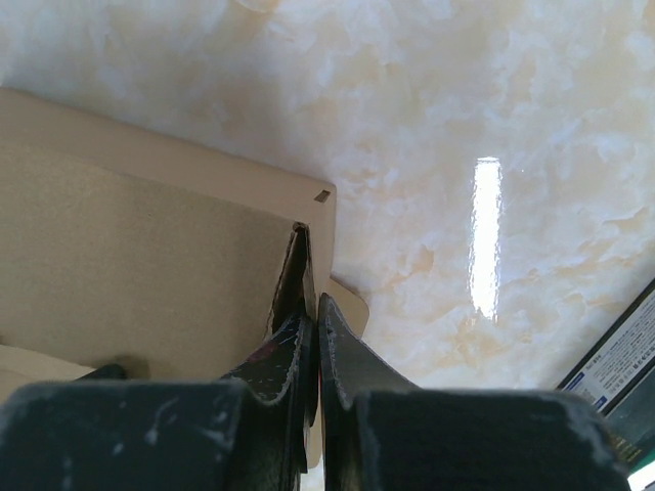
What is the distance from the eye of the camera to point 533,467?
3.0 cm

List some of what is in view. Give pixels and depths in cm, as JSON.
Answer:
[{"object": "marble-look table", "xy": [491, 123], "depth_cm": 26.5}]

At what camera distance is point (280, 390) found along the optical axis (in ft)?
0.226

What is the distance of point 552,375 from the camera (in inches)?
12.02

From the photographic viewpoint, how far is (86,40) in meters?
0.278

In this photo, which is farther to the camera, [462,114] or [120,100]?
[120,100]

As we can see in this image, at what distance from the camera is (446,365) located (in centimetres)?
31.2

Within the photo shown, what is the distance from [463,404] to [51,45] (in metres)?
0.359

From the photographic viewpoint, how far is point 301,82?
27.1 cm

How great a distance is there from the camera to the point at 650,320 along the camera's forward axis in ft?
0.864

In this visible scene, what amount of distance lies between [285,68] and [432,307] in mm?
200

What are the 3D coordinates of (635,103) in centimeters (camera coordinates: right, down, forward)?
(19.6, -9.3, 25.3)

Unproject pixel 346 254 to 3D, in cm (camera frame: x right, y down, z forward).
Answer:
(1.4, 0.4, 29.8)

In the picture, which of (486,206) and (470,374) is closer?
(486,206)

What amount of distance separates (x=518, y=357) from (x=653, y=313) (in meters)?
0.091

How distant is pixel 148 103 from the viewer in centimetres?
28.5

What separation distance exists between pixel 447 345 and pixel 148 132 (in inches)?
10.65
